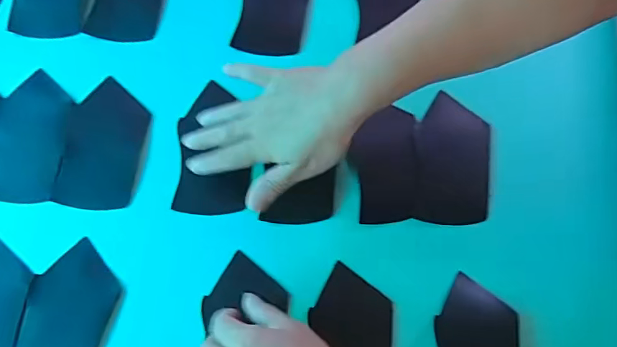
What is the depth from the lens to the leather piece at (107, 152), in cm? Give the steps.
Edge pixels: (112, 78), (83, 209)
Actual size across the view ≈ 13.1 cm
Size in the image = √((112 − 83)² + (209 − 78)²) = 134 px
Focal length ≈ 470 px
Depth = focal length × actual size / size in the image = 470 × 13.1 / 134 = 45.9 cm
